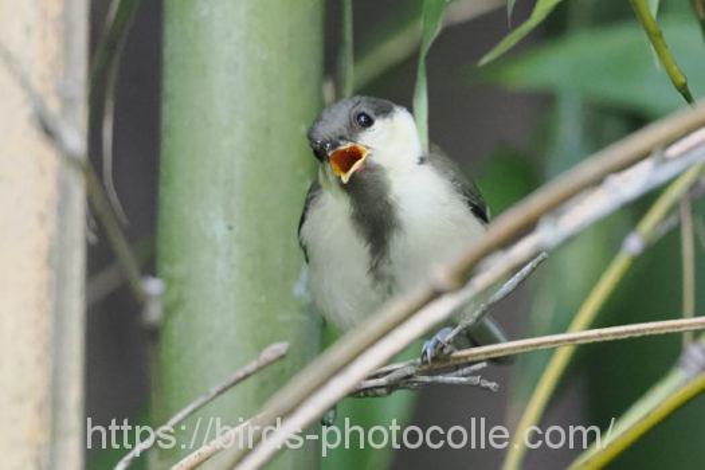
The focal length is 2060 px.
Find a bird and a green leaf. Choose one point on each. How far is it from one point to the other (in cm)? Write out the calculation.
Bird: pixel (384, 214), depth ~ 56.1 cm
Green leaf: pixel (606, 66), depth ~ 65.2 cm
Gap in the image plane ~ 8.6 cm
Depth gap = 65.2 - 56.1 = 9.1 cm
Straight-line distance = sqrt(gap in the image plane**2 + depth gap**2) = sqrt(8.6**2 + 9.1**2) = 12.5 cm
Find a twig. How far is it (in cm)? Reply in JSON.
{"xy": [688, 262], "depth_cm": 50.5}
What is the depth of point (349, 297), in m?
0.57
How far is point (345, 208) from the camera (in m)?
0.57
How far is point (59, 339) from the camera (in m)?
0.33
